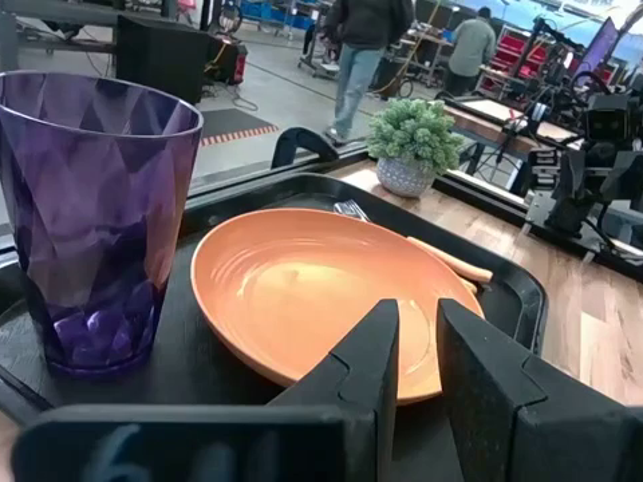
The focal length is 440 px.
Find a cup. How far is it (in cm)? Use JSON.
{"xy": [94, 135], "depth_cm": 18.5}
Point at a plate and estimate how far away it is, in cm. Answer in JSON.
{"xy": [296, 268], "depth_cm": 41.1}
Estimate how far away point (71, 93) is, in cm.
22.6
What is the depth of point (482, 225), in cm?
69.3
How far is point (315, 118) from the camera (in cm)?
430.1
